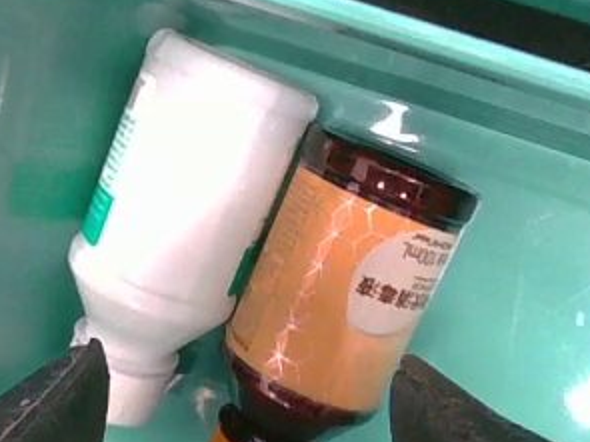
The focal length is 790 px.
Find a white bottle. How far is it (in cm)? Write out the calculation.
Position in the image: (213, 127)
Endpoints: (90, 205), (246, 272)
Span in the image = √((246 − 90)² + (272 − 205)²) = 170 px
True span ≈ 4.2 cm
Distance from the camera = focal length × true span / span in the image = 790 × 4.2 / 170 = 19.5 cm
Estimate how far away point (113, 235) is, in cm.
18.9
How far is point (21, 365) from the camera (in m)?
0.191
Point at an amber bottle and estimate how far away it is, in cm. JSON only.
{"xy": [363, 237], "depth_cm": 17.5}
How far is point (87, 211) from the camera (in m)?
0.197
